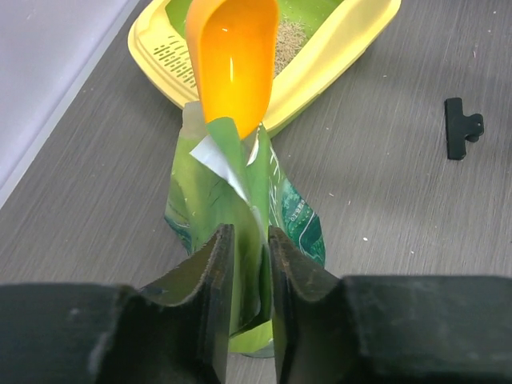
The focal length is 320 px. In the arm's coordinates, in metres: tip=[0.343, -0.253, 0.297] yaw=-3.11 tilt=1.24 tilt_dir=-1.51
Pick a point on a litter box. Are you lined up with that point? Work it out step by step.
Litter box: at (340, 27)
Spot straight below the gripper: (271, 282)
Gap right in the picture: about 0.094 m
Gap up in the picture: about 0.279 m
Picture right, in the arm's axes = (cos(yaw), sin(yaw)) = (cos(-3.11), sin(-3.11)) = (-1.000, -0.032)
Picture up, in the arm's axes = (-sin(yaw), cos(yaw)) = (0.032, -1.000)
Move = gap right * picture right + gap up * picture up = 0.094 * (-1.000, -0.032) + 0.279 * (0.032, -1.000) = (-0.085, -0.282) m
Goal = tip + move = (0.343, -0.253) + (-0.085, -0.282) = (0.258, -0.535) m
Distance to move = sqrt((-0.085)^2 + (-0.282)^2) = 0.295 m
Lined up (within 0.02 m)? 0.295 >= 0.02, so no
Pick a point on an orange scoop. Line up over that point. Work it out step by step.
Orange scoop: at (232, 34)
Spot straight below the gripper: (271, 282)
Gap right in the picture: about -0.012 m
Gap up in the picture: about 0.131 m
Picture right, in the arm's axes = (cos(yaw), sin(yaw)) = (cos(-3.11), sin(-3.11)) = (-1.000, -0.032)
Picture up, in the arm's axes = (-sin(yaw), cos(yaw)) = (0.032, -1.000)
Move = gap right * picture right + gap up * picture up = -0.012 * (-1.000, -0.032) + 0.131 * (0.032, -1.000) = (0.016, -0.131) m
Goal = tip + move = (0.343, -0.253) + (0.016, -0.131) = (0.359, -0.384) m
Distance to move = sqrt(0.016^2 + (-0.131)^2) = 0.132 m
Lined up to begin with (within 0.02 m)? 0.132 >= 0.02, so no
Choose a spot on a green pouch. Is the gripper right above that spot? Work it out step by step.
Green pouch: at (216, 162)
Spot straight below the gripper: (271, 282)
Gap right in the picture: about -0.020 m
Gap up in the picture: about 0.042 m
Picture right, in the arm's axes = (cos(yaw), sin(yaw)) = (cos(-3.11), sin(-3.11)) = (-1.000, -0.032)
Picture up, in the arm's axes = (-sin(yaw), cos(yaw)) = (0.032, -1.000)
Move = gap right * picture right + gap up * picture up = -0.020 * (-1.000, -0.032) + 0.042 * (0.032, -1.000) = (0.021, -0.041) m
Goal = tip + move = (0.343, -0.253) + (0.021, -0.041) = (0.364, -0.294) m
Distance to move = sqrt(0.021^2 + (-0.041)^2) = 0.046 m
Lined up (within 0.02 m)? 0.046 >= 0.02, so no
